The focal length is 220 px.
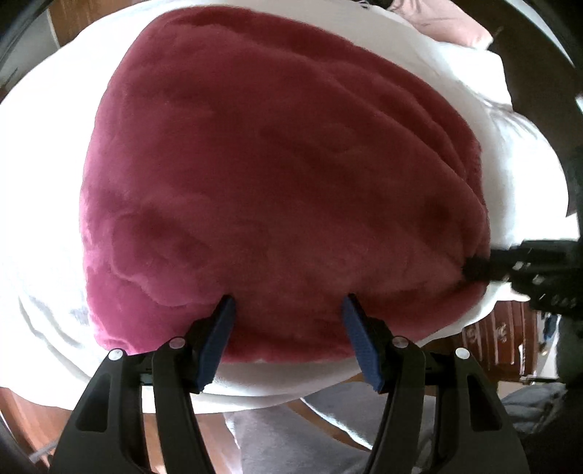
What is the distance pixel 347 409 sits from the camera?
457 mm

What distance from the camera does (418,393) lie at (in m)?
0.045

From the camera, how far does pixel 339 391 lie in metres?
0.546
